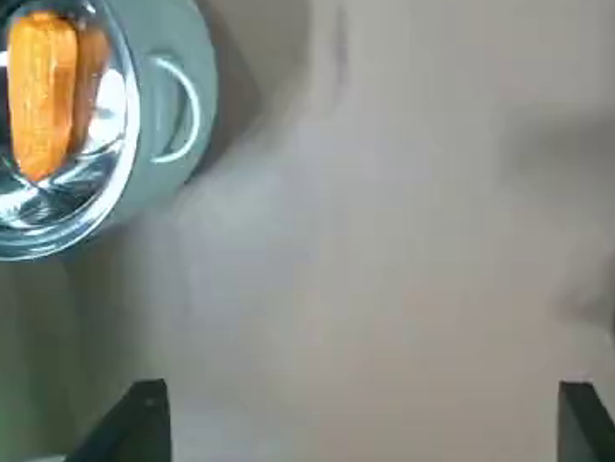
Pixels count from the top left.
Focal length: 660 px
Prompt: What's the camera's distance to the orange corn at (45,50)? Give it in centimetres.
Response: 47.7

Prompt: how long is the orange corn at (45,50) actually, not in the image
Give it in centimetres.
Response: 12.7

